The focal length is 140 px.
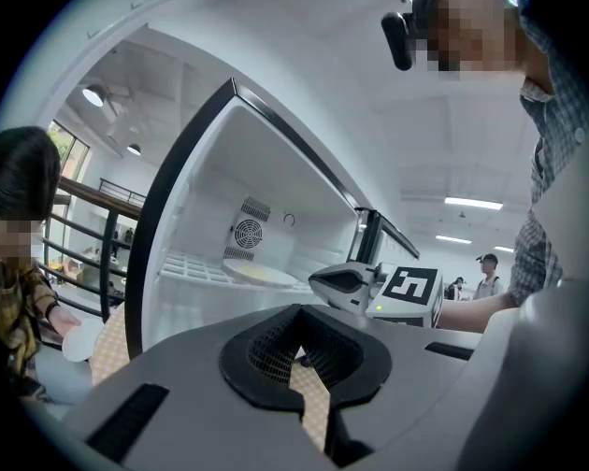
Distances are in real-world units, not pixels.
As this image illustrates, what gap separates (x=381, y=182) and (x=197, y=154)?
3118mm

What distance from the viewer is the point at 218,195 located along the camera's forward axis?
319 millimetres

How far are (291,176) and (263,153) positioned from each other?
0.073m

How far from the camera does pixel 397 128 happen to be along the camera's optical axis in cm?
190.6

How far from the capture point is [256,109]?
14.6cm

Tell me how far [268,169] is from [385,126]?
314.3 cm

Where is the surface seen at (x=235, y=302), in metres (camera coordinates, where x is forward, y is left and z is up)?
(0.385, 0.179, -0.201)

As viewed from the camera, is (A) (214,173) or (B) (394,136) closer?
(A) (214,173)

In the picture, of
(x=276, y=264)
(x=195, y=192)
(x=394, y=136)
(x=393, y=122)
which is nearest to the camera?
(x=195, y=192)

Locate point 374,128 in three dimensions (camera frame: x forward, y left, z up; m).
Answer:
(2.054, -1.489, 2.012)

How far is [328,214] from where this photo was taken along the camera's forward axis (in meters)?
0.404

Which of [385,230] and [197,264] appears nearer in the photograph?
[197,264]

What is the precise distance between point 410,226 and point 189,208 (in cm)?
640.8

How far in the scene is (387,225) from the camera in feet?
1.174

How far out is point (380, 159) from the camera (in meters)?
2.306

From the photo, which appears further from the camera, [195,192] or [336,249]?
[336,249]

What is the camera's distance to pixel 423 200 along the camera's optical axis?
126.49 inches

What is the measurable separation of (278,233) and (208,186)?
0.245 m

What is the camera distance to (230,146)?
21.2cm

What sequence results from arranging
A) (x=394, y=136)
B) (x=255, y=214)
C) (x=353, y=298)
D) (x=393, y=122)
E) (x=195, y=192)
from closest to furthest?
(x=353, y=298) → (x=195, y=192) → (x=255, y=214) → (x=393, y=122) → (x=394, y=136)

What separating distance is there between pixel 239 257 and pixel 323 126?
1607mm

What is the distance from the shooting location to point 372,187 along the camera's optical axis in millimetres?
2170

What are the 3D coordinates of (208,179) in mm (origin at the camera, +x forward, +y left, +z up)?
(296, 204, 133)
